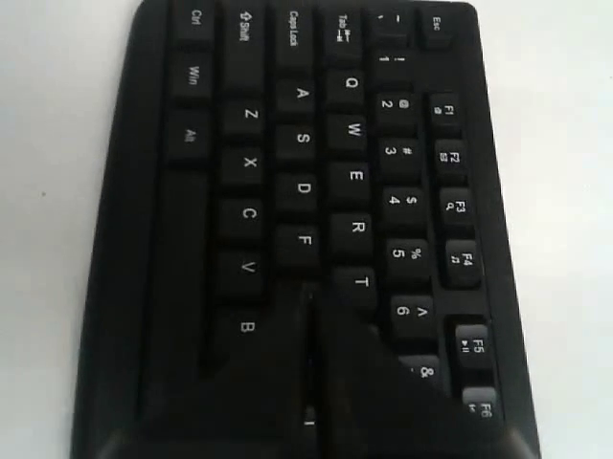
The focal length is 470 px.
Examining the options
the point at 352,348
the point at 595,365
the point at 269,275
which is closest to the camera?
the point at 352,348

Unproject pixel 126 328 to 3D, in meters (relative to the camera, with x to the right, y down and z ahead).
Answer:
(-0.057, 0.038, 0.151)

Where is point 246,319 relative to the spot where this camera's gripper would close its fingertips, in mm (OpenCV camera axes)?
(-21, 2, 31)

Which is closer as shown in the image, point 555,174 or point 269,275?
point 269,275

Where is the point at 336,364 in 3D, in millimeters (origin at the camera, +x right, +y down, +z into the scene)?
(5, 25, 77)

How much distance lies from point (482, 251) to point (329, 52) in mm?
93

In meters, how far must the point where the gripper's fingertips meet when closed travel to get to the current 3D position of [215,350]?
0.043

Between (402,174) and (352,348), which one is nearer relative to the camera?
(352,348)

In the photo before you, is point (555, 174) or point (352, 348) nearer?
point (352, 348)

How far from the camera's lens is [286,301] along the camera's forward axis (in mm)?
104

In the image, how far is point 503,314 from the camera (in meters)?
0.160

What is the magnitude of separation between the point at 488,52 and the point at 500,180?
6.9 centimetres

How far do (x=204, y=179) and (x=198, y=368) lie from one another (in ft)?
0.205

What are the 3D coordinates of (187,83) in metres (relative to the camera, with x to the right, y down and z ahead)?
(-0.044, -0.046, 0.174)

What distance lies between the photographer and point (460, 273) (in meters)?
0.161

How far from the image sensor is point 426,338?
154 millimetres

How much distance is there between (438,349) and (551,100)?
0.411 feet

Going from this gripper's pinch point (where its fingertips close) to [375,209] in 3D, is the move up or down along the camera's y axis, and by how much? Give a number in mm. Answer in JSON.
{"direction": "up", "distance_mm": 34}

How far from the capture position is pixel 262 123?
0.566 ft

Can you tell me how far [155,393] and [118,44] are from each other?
0.452 ft

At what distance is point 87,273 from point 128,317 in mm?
29

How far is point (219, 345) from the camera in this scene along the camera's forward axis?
0.488 ft

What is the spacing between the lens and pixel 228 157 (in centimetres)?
16.7

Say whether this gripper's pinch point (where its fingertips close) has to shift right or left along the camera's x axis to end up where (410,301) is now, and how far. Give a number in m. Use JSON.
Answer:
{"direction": "right", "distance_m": 0.033}

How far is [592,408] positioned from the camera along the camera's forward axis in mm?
175

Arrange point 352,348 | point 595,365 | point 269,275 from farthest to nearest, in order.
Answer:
point 595,365, point 269,275, point 352,348

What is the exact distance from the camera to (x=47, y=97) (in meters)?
0.187
